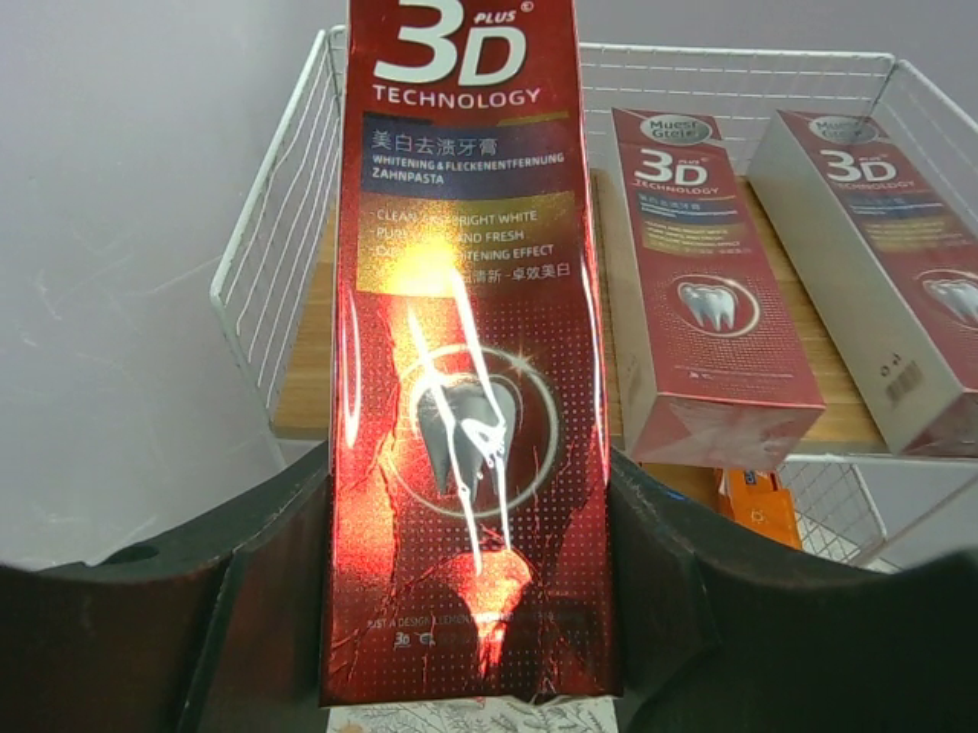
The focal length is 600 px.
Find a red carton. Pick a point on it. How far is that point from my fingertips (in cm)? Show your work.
Where the fingertips would meet: pixel (471, 444), depth ≈ 14.9 cm
Red carton: pixel (469, 584), depth ≈ 10.4 cm
Ahead = object depth - fingertip depth = 10.4 - 14.9 = -4.5 cm
Right of the fingertips ≈ 0.0 cm
Down from the fingertips ≈ 1.9 cm
Distance = √(ahead² + right² + down²) = √((-4.5)² + 0.0² + 1.9²) = 4.9 cm
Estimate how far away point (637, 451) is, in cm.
21.8
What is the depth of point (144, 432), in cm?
43.8
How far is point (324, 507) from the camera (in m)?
0.109
